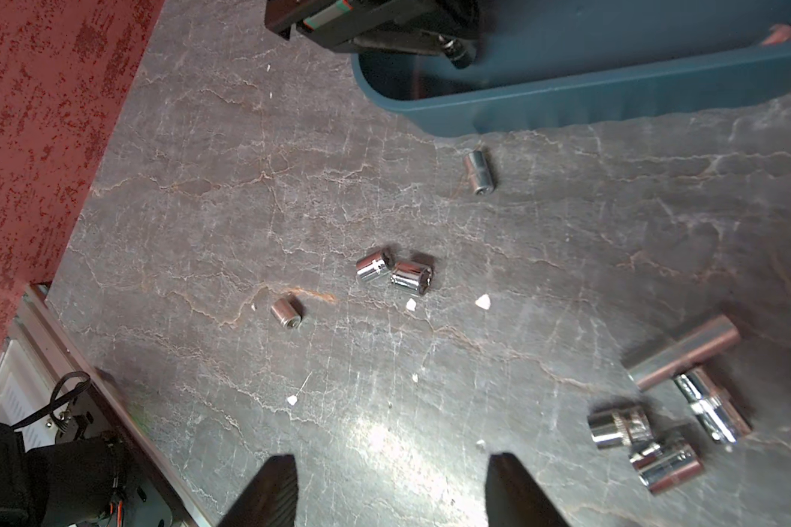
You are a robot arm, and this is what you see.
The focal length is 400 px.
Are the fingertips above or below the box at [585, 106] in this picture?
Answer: Below
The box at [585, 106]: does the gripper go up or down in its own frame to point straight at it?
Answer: Up
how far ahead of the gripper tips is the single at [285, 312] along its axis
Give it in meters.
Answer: 0.19 meters
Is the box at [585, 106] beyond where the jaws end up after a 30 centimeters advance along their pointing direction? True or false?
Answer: False
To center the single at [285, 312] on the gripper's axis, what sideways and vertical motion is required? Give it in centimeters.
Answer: 8 centimeters to the left, 9 centimeters down
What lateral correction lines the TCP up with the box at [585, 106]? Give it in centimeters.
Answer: 10 centimeters to the right
